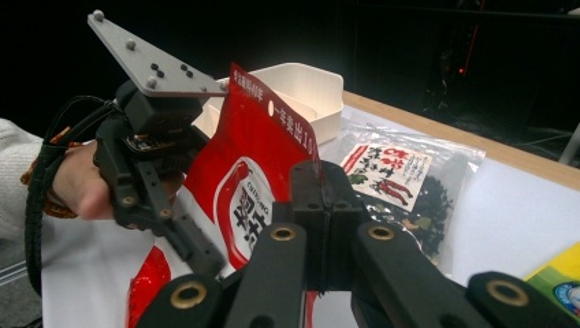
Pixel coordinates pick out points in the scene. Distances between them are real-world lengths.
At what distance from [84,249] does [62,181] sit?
0.101 m

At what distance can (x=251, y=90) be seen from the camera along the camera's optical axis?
149 mm

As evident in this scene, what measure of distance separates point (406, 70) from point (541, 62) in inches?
21.12

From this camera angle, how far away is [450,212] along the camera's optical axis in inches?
11.50

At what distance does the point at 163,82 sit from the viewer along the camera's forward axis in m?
0.175

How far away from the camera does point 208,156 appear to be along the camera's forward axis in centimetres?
18.3

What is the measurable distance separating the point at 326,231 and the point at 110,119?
19.0 centimetres

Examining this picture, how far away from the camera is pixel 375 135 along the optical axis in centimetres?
41.8

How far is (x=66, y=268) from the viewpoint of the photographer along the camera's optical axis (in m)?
0.273

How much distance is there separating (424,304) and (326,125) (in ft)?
1.236

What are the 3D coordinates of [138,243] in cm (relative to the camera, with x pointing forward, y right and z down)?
(29.6, -15.0, 7.9)

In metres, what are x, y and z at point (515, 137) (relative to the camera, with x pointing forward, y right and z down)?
(1.457, 1.119, -0.136)

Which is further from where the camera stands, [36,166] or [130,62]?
[36,166]

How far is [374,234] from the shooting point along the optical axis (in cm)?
7.1

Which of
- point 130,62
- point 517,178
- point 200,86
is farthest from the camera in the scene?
point 517,178

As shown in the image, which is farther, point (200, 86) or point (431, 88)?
point (431, 88)

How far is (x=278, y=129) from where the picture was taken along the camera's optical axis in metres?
0.131

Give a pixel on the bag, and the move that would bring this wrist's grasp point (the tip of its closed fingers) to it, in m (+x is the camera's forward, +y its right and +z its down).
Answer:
(253,164), offset (0.041, -0.027, -0.008)
